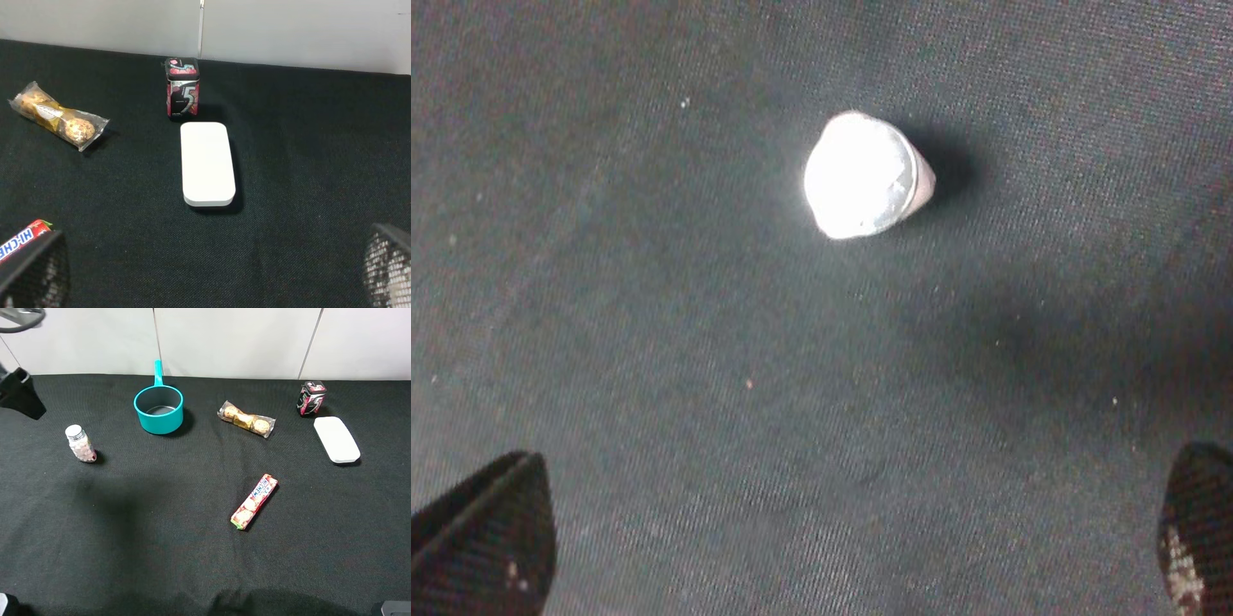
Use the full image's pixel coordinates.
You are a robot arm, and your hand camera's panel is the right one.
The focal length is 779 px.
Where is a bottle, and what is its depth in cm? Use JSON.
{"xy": [859, 176], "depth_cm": 22.9}
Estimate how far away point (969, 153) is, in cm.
30.7
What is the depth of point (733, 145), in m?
0.316
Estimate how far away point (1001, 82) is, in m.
0.303
